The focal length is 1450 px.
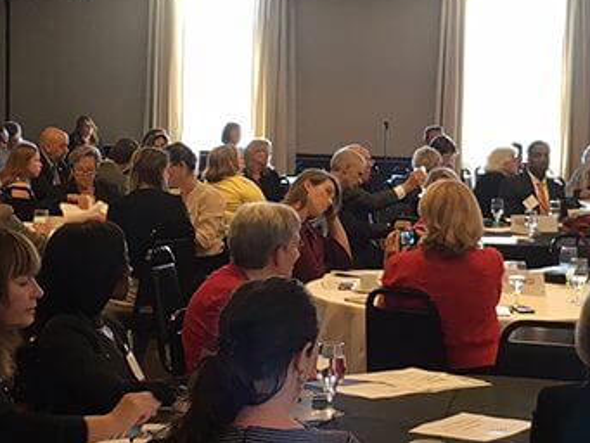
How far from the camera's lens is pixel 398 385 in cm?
440

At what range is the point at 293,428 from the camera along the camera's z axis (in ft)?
8.57

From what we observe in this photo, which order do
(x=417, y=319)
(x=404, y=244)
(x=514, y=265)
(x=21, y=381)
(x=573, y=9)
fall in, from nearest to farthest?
(x=21, y=381), (x=417, y=319), (x=514, y=265), (x=404, y=244), (x=573, y=9)

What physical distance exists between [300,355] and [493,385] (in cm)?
191

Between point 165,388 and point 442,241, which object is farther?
point 442,241

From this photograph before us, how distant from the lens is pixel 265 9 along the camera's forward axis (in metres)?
17.4

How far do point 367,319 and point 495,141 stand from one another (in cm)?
1215

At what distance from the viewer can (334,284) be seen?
22.0 ft

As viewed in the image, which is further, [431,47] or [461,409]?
[431,47]

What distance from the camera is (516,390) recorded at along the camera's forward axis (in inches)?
172

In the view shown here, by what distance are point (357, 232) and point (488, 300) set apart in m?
3.35

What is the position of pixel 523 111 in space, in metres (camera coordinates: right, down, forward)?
(2.72, -1.31, 17.19)

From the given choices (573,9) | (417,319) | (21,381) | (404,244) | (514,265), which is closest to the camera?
(21,381)

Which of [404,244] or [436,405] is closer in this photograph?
[436,405]

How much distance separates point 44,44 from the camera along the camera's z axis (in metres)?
18.0

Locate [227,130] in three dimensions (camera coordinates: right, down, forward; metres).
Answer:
(-0.66, -0.90, 14.57)

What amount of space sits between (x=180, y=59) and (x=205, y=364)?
15137 millimetres

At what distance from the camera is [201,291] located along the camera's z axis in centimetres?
508

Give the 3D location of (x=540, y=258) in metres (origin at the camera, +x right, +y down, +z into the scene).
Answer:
(1.51, 0.23, 8.84)

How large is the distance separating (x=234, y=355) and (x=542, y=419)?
654 millimetres

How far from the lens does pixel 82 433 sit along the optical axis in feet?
11.3

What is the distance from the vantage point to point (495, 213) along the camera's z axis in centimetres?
1009

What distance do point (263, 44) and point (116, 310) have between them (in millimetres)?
10065
